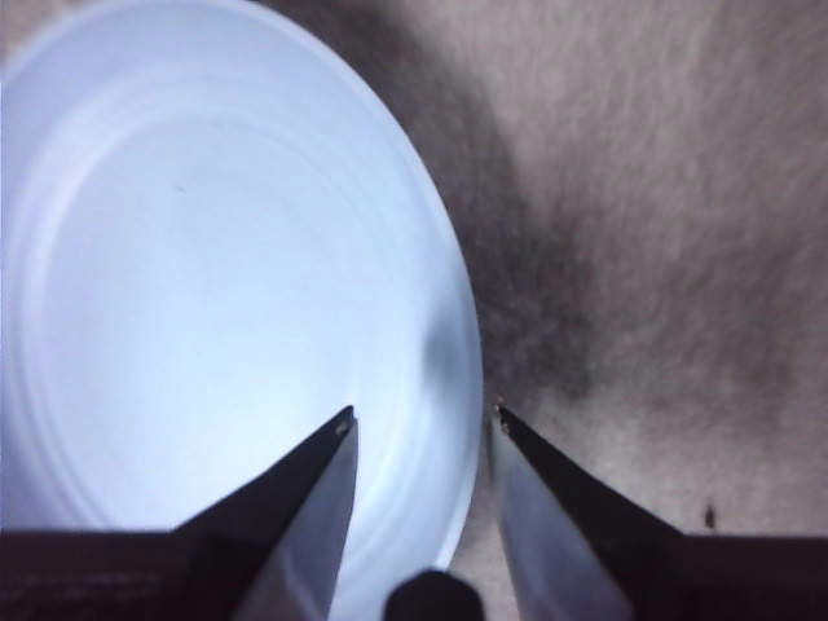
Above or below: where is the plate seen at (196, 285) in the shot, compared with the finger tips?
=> above
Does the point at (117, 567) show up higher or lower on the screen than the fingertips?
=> lower
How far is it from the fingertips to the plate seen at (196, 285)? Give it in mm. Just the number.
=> 97
